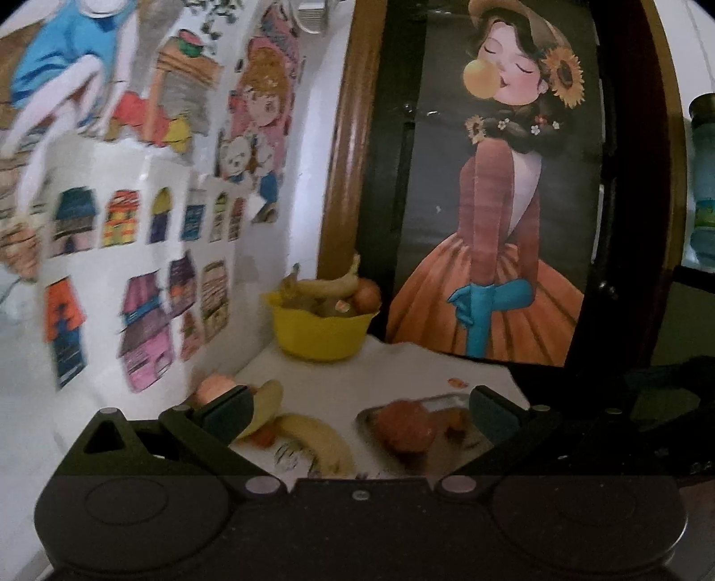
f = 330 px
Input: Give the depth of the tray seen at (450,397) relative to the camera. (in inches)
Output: 19.6 in.
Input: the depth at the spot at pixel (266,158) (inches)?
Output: 19.8 in.
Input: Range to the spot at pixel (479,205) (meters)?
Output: 0.860 m.
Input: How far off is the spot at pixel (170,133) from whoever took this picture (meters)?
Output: 0.258 m.
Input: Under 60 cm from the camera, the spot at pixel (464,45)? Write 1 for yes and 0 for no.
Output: 0
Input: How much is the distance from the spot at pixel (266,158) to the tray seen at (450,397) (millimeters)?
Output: 490 mm.
